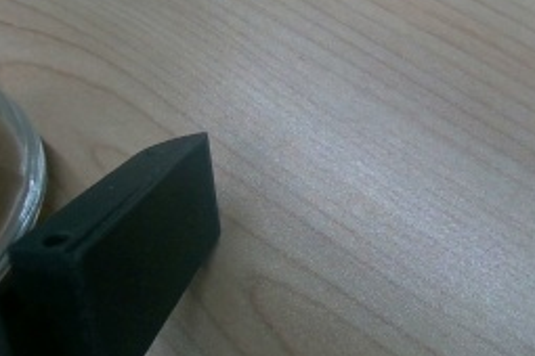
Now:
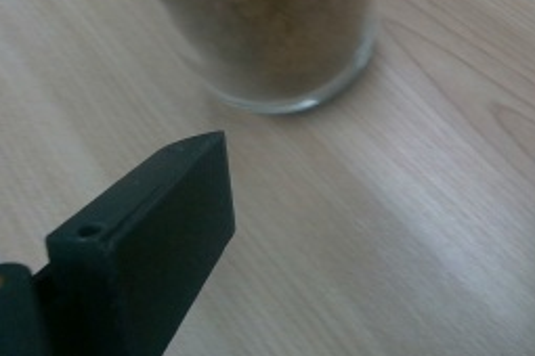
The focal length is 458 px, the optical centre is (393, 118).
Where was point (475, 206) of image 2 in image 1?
out of view
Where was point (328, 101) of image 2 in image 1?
hidden
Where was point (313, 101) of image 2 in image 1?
hidden
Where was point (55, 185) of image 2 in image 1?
out of view
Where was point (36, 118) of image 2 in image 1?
out of view
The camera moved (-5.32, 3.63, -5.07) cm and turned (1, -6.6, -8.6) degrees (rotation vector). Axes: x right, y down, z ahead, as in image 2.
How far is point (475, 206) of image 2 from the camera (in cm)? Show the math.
Match in image 1: out of view, so can't triangulate
Estimated depth ≈ 13.5 cm
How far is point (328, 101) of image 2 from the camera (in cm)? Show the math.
Match in image 1: hidden, so can't triangulate
Estimated depth ≈ 15.4 cm
